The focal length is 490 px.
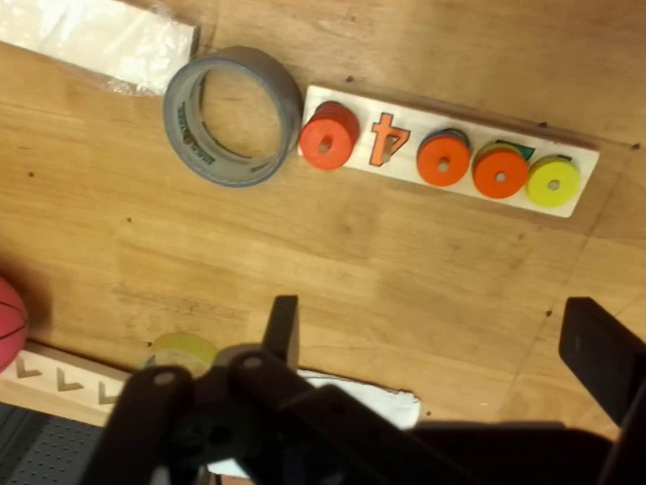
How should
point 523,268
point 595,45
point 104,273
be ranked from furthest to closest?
point 104,273 → point 523,268 → point 595,45

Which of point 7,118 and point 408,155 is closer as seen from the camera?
point 408,155

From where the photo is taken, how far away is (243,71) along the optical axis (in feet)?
1.047

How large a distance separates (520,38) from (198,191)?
0.272 metres

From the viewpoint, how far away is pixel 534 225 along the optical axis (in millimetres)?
389

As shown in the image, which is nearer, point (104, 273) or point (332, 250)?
point (332, 250)

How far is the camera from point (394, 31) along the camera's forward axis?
0.338 metres

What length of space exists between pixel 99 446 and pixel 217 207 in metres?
0.348

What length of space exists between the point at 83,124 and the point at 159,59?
0.102 meters

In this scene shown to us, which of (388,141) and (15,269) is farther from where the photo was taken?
(15,269)

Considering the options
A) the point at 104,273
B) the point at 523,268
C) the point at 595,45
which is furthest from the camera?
the point at 104,273

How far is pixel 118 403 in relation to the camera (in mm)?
101

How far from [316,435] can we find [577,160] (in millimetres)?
332

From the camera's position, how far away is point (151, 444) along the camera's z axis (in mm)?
89

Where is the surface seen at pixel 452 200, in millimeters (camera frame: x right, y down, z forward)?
(103, -33, 389)

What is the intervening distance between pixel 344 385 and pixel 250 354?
15.61 inches

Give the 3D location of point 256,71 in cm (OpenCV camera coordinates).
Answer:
(-4.3, -11.1, 32.2)

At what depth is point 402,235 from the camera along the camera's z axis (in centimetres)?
41.1

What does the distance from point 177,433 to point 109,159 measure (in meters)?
0.371

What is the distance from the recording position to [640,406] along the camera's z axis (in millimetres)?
91

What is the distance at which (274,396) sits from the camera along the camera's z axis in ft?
0.333

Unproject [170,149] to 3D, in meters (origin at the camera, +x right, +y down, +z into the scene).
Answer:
(-0.124, -0.076, 0.409)

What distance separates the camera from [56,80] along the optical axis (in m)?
0.397
